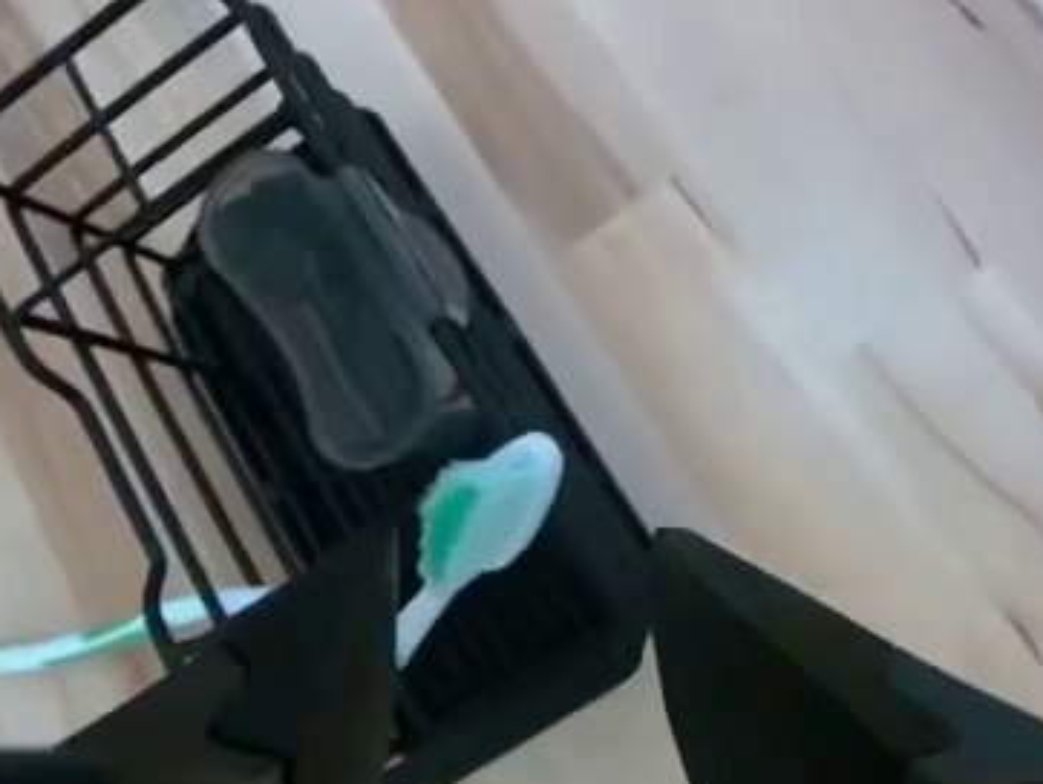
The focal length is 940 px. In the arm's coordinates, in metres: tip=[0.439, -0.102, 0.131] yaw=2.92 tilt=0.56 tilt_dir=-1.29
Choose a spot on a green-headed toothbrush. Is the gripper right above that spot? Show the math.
Green-headed toothbrush: pixel (479, 517)
Where the gripper would land: (630, 540)
Offset right in the image ≈ -0.012 m
Offset up in the image ≈ 0.005 m
Image right, in the arm's axes = (cos(yaw), sin(yaw)) = (cos(2.92), sin(2.92)) = (-0.976, 0.220)
Image up, in the arm's axes = (-sin(yaw), cos(yaw)) = (-0.220, -0.976)
Move = offset right · image right + offset up · image up = -0.012 · (-0.976, 0.220) + 0.005 · (-0.220, -0.976) = (0.011, -0.008) m
Goal = tip + move = (0.439, -0.102) + (0.011, -0.008) = (0.450, -0.110) m
Length of the move = √(0.011² + (-0.008)²) = 0.014 m
Lined up (within 0.02 m)? 0.014 < 0.02, so yes
